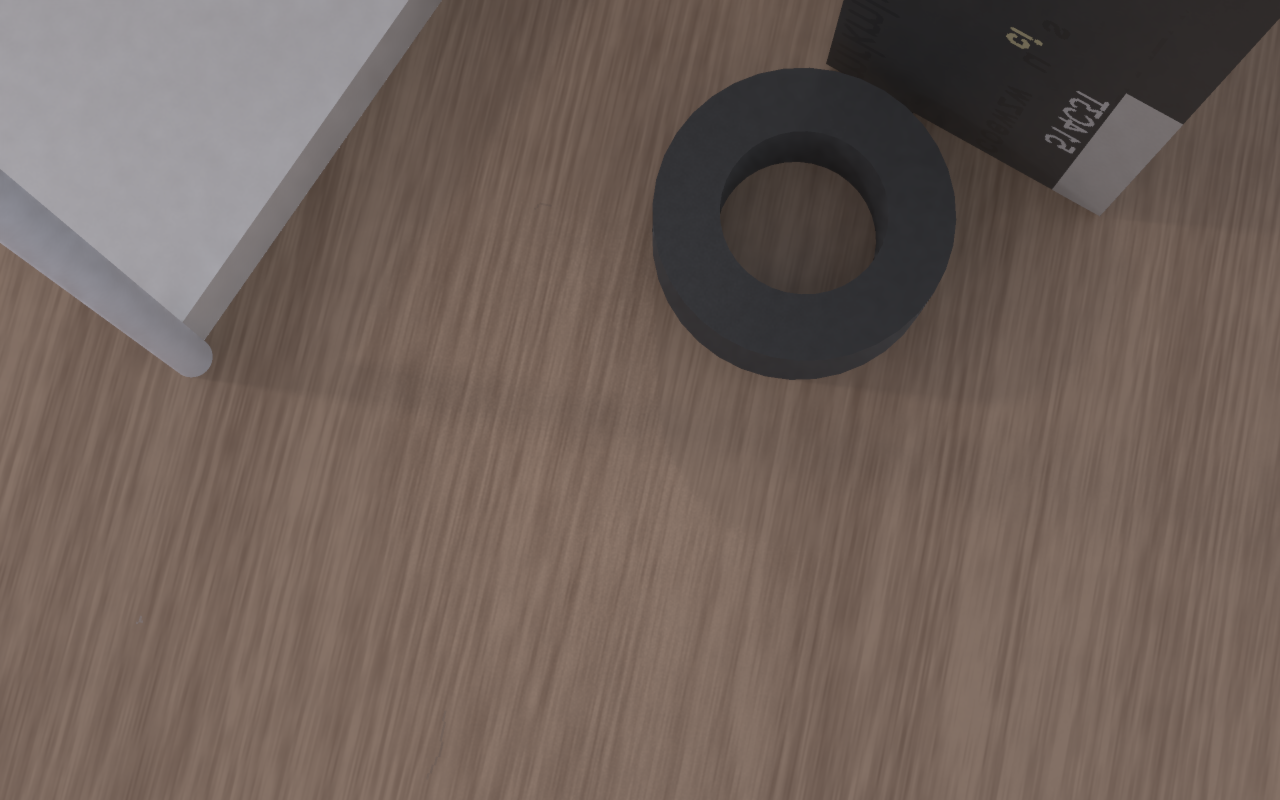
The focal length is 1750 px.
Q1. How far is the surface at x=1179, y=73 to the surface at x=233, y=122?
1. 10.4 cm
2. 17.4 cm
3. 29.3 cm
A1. 2. 17.4 cm

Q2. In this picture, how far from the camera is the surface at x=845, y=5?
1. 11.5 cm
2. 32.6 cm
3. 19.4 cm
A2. 2. 32.6 cm

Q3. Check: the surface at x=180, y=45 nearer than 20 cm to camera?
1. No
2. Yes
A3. 1. No

